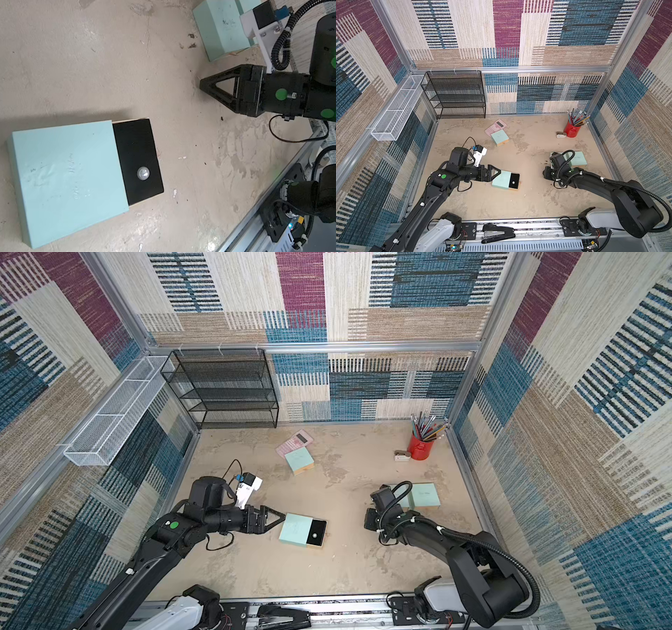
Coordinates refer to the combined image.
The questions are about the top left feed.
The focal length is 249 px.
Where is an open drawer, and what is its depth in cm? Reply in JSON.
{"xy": [135, 141], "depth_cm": 27.9}
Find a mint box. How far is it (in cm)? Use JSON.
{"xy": [66, 180], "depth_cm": 22.1}
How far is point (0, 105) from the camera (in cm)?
22.7
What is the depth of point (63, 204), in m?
0.216
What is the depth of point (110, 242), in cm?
27.1
